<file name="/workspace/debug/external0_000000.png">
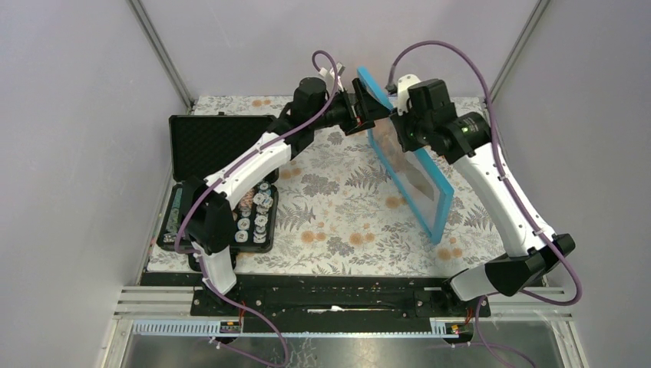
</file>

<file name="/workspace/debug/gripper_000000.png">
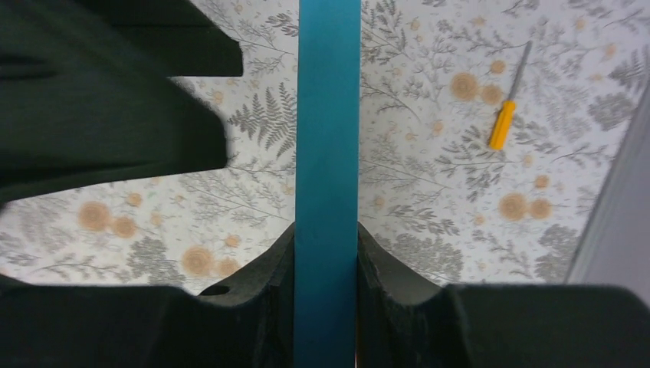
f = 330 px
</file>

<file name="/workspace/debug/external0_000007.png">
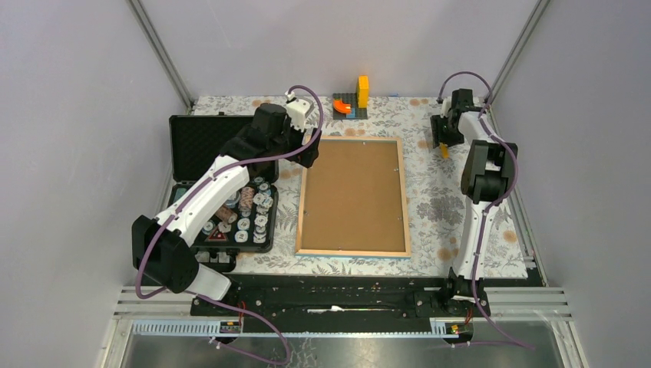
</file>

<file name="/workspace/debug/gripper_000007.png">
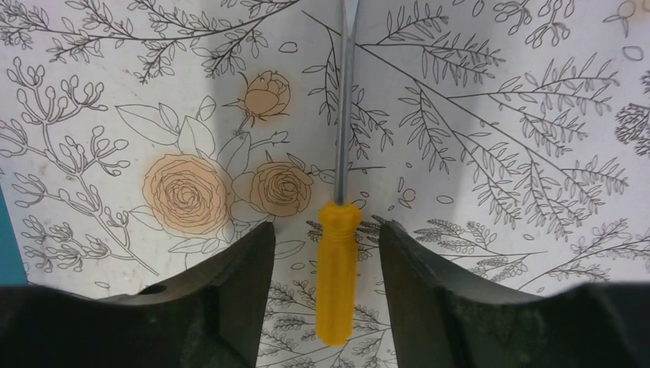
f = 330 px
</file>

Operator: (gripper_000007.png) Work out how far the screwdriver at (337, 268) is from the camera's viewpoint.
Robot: The estimated depth of the screwdriver at (337, 268) from the camera is 146 mm.
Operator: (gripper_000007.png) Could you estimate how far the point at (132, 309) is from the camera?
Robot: From the look of it, the point at (132, 309) is 44 mm from the camera.
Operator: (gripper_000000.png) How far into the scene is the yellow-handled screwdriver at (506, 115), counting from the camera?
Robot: Measured from the camera, the yellow-handled screwdriver at (506, 115) is 445 mm away.
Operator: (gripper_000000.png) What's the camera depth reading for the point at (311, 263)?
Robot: From the lens, the point at (311, 263) is about 100 mm away.
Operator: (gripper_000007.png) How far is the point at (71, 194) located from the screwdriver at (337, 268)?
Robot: The segment joining the point at (71, 194) and the screwdriver at (337, 268) has a length of 121 mm.
